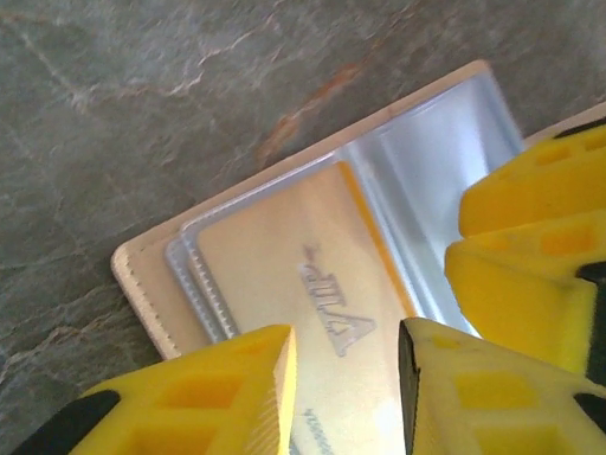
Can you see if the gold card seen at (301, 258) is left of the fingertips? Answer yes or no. yes
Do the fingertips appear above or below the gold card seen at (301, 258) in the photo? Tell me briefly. The fingertips appear below the gold card seen at (301, 258) in the photo.
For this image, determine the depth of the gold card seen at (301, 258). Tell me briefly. Roughly 5.4 in.
